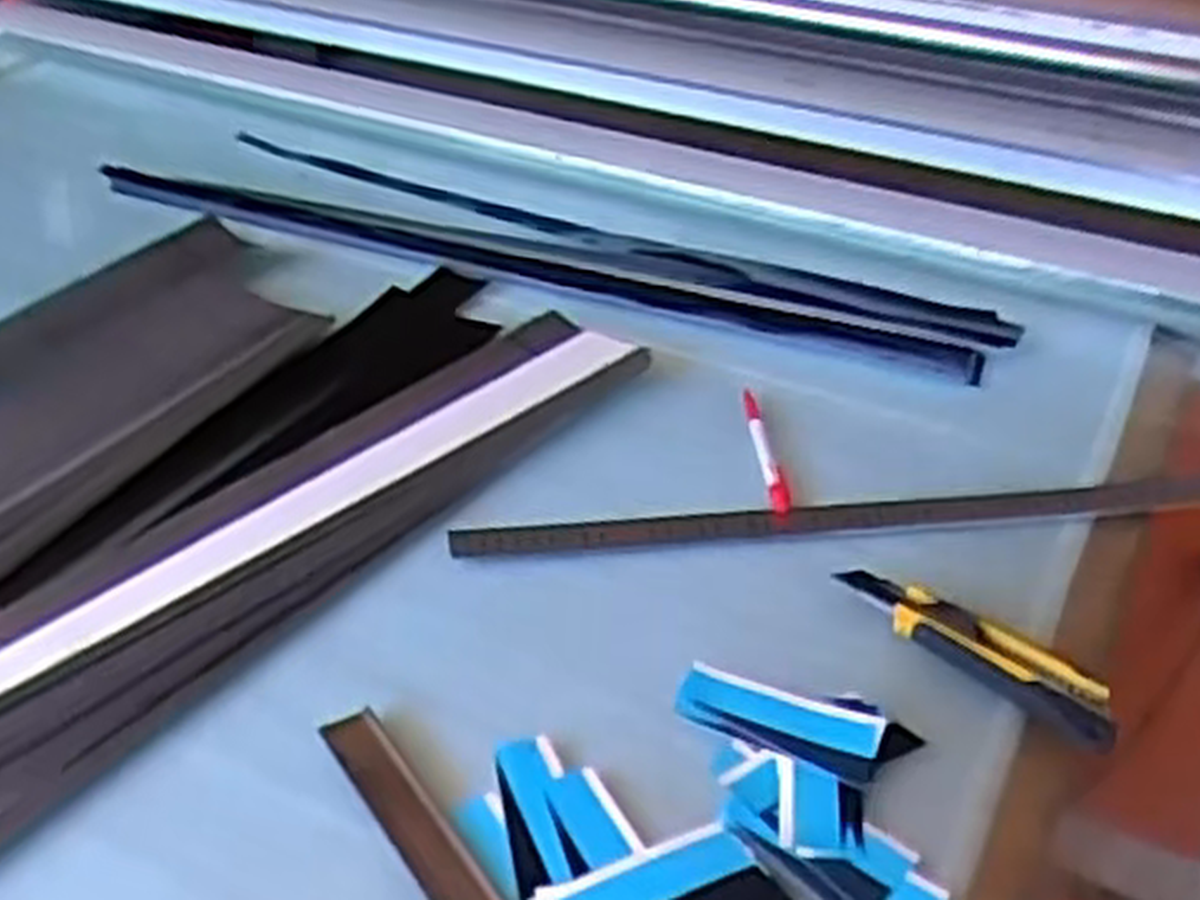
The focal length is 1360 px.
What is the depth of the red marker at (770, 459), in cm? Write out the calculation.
Opposite edges: (749, 388), (784, 514)
Physical size across the line of sight ~ 8.4 cm
Apparent size = sqrt((784 - 749)**2 + (514 - 388)**2) = 131 px
Depth = focal length * physical size / apparent size = 1360 * 8.4 / 131 = 87.2 cm
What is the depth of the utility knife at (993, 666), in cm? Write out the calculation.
Opposite edges: (836, 572), (1114, 737)
Physical size across the line of sight ~ 16.8 cm
Apparent size = sqrt((1114 - 836)**2 + (737 - 572)**2) = 323 px
Depth = focal length * physical size / apparent size = 1360 * 16.8 / 323 = 70.7 cm
